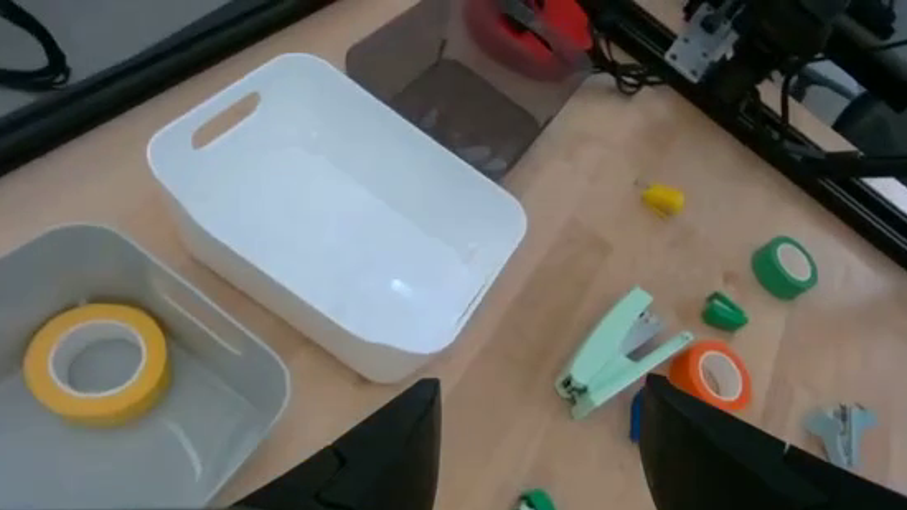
Q1. The gripper should line up with the grey bin at x=37, y=462. Does that mean moving down or up in the image?
A1. down

Q2. As seen in the frame, should the yellow tape roll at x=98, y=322 be carried up or down to reach the grey bin at x=37, y=462?
A2. down

Q3. Is the grey bin at x=37, y=462 right or left of the gripper's fingertips from this viewpoint?
A3. left

Q4. Determine whether the yellow tape roll must be displaced right or left in the image frame to align with the gripper.
A4. right

